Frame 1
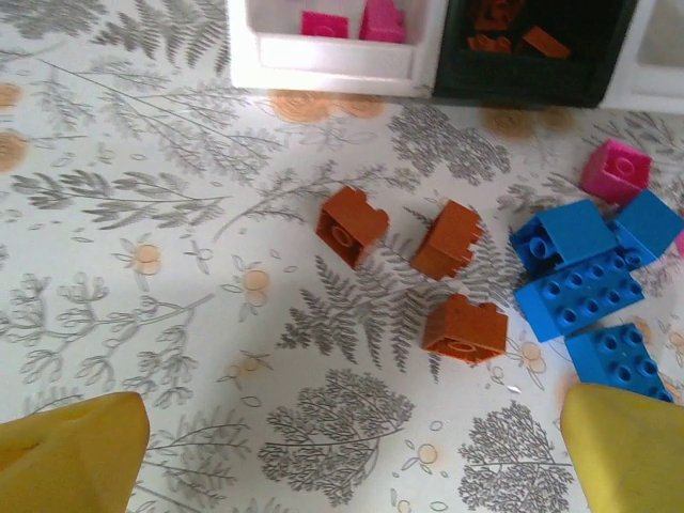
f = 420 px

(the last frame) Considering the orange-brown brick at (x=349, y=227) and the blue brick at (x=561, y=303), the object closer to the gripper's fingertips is the orange-brown brick.
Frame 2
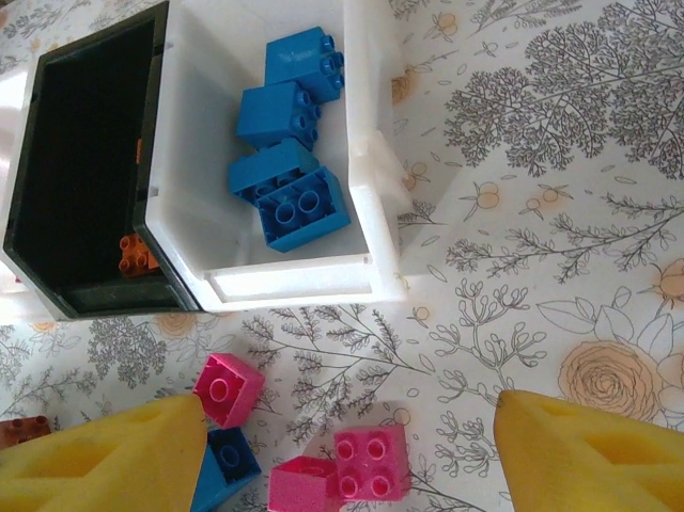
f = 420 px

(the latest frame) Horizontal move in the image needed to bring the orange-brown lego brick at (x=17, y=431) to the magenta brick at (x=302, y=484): right.
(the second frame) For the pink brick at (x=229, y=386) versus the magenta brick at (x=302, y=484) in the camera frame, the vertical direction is up.
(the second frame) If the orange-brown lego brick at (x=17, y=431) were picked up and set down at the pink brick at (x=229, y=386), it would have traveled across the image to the right.
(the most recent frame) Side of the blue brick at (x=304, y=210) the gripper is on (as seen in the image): right
